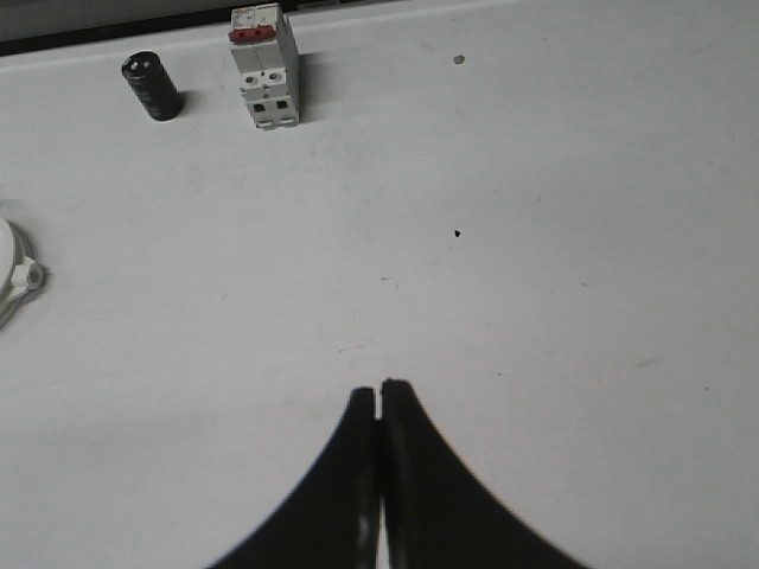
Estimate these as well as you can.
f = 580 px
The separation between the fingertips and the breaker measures 36.5 cm.
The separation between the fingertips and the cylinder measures 41.7 cm.
